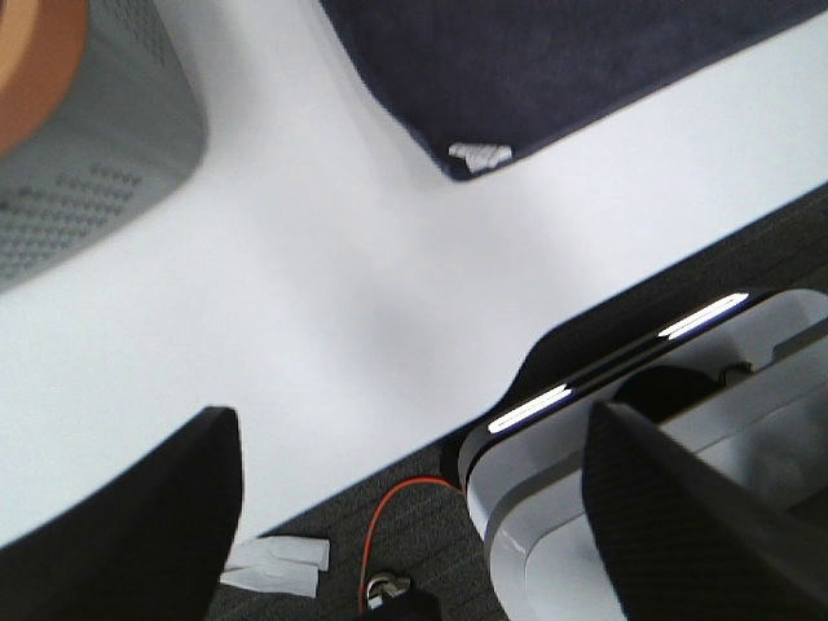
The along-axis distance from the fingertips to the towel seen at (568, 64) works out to 11 in.
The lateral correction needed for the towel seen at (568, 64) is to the right.
